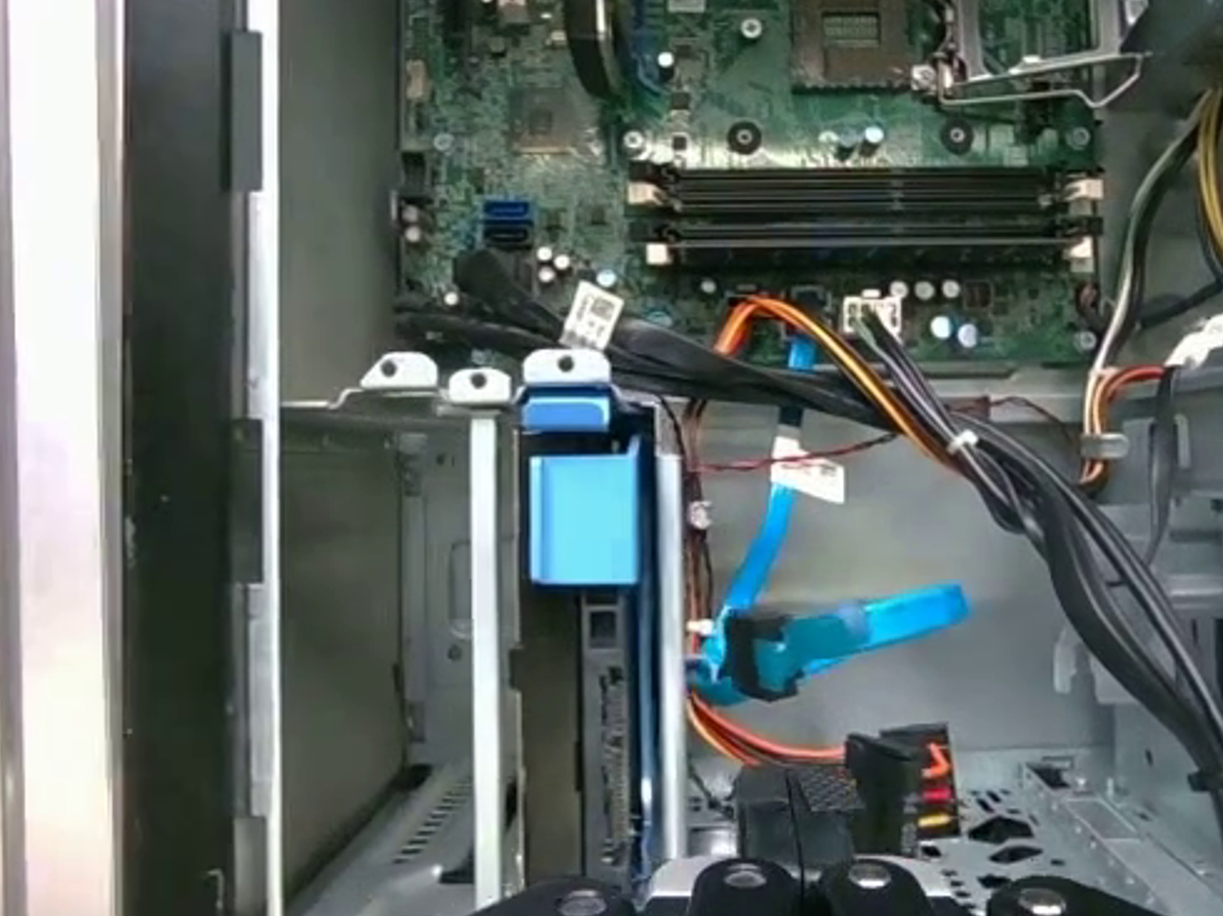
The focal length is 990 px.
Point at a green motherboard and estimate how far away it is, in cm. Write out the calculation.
Position in the image: (772, 146)
Endpoints: (405, 96), (1071, 96)
Size in the image = 1071 − 405 = 666 px
Real size ≈ 22.7 cm
Distance = focal length × real size / size in the image = 990 × 22.7 / 666 = 33.7 cm
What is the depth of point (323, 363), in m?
0.261
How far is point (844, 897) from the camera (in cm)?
11.5
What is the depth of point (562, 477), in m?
0.202
